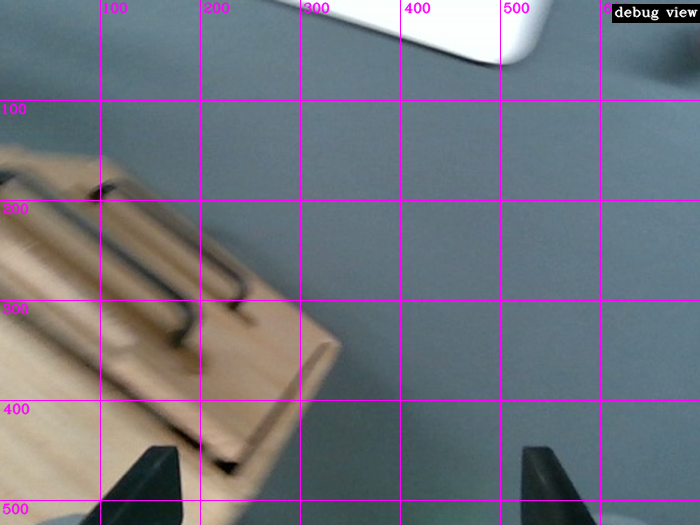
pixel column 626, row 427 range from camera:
25 in
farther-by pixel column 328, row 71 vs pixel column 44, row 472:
14 in
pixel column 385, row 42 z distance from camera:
24 in
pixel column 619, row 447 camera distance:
25 in
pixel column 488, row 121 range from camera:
24 in
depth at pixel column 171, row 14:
25 in
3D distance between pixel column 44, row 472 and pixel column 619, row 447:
23 in
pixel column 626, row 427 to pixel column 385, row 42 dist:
19 in
